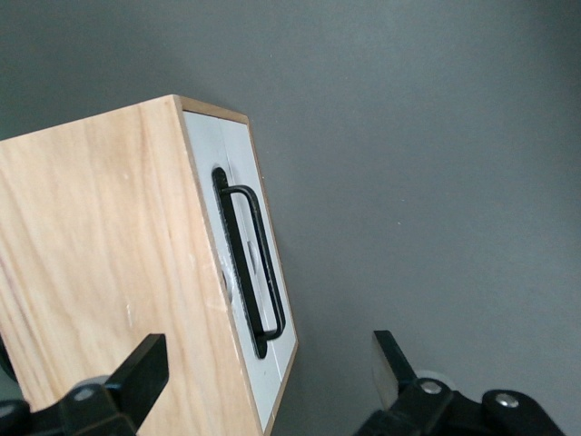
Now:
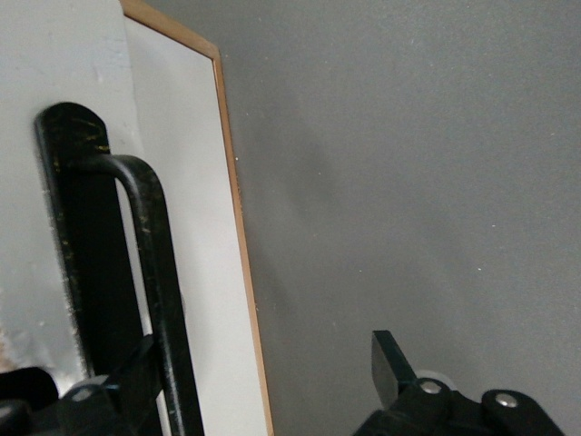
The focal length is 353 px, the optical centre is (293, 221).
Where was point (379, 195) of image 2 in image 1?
[345, 191]
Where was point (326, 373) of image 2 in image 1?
[326, 296]
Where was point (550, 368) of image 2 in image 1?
[439, 270]
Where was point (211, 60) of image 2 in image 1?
[246, 125]
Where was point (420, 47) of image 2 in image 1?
[358, 114]
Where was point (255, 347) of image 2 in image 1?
[283, 286]
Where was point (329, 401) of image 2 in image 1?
[329, 312]
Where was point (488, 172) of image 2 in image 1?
[398, 174]
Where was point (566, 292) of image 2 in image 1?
[441, 230]
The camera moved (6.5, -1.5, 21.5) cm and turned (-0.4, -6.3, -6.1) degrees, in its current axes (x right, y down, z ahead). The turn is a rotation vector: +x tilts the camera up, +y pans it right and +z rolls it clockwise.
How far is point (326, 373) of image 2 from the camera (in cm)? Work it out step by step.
In image 1: (326, 296)
Lens distortion: small
With the camera's turn undone = (326, 296) rotated by (0.4, 6.3, 6.1) degrees = (357, 300)
Disparity in y = 300 - 373 = -73 px
Pixels from centre = 300 - 221 = 79 px
Depth = (focal length * move down - pixels from centre * move ahead) / disparity = (353 * (-1.5) - 79 * 21.5) / (-73) = (-529.5 - 1698.5) / (-73) = -2228 / (-73) = 30.5 cm
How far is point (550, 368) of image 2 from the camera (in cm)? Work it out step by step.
In image 1: (439, 270)
Lens distortion: small
With the camera's turn undone = (439, 270) rotated by (0.4, 6.3, 6.1) degrees = (480, 288)
Disparity in y = 288 - 368 = -80 px
Pixels from centre = 288 - 221 = 67 px
Depth = (focal length * move down - pixels from centre * move ahead) / disparity = (353 * (-1.5) - 67 * 21.5) / (-80) = (-529.5 - 1440.5) / (-80) = -1970 / (-80) = 24.6 cm
